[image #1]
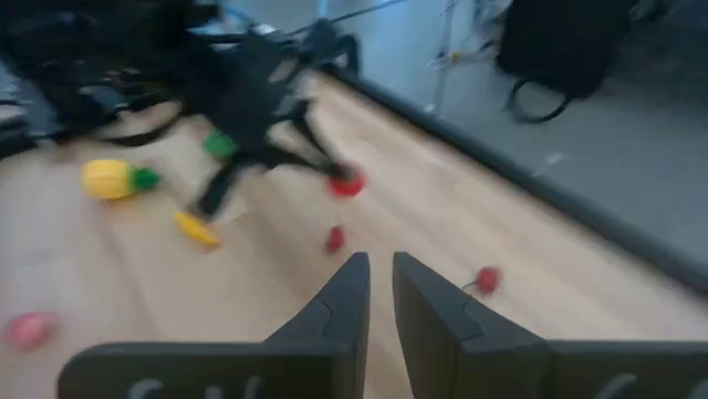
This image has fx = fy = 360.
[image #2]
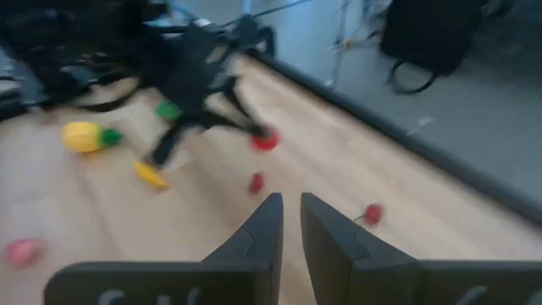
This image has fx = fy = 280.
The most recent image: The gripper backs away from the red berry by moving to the left.
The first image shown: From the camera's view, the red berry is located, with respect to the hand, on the right.
